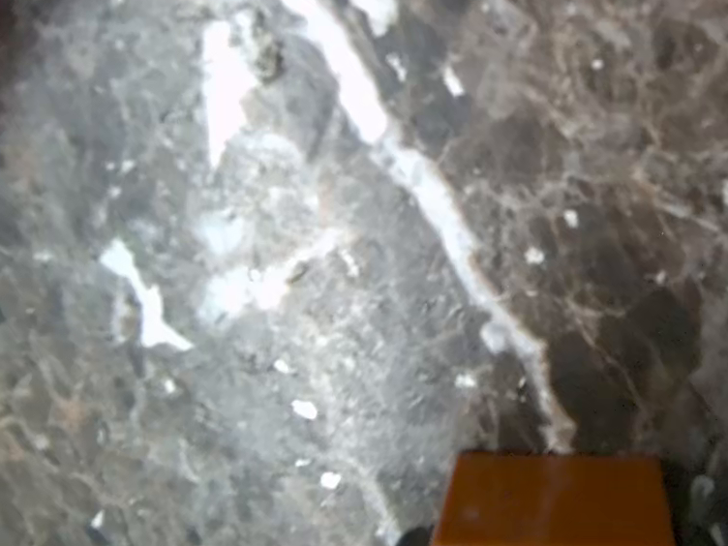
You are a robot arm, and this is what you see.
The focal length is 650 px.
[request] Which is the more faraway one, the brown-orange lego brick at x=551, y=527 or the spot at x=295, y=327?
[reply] the spot at x=295, y=327
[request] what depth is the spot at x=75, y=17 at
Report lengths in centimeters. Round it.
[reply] 10 cm
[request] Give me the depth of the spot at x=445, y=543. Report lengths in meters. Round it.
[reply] 0.09 m
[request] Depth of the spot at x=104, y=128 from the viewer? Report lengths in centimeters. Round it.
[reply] 11 cm
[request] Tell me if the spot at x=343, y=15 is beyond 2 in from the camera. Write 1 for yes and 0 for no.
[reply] 1
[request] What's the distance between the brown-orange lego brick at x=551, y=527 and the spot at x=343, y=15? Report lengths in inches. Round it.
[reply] 3 in
